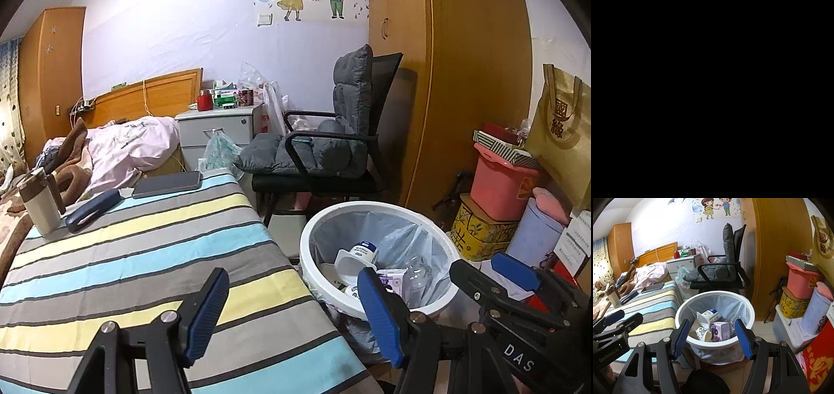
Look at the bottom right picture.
Is the black chair located at [722, 276] more remote from the camera than the patterned paper cup located at [703, 333]?
[A] Yes
[B] No
A
Is the white yogurt cup located at [708, 317] more remote from the camera than the purple carton located at [721, 331]?
[A] No
[B] Yes
B
Is point [663, 228] more remote from the camera than the white bin located at [681, 312]?
[A] Yes
[B] No
A
Is point [682, 279] more remote from the camera than point [716, 252]?
[A] No
[B] Yes
A
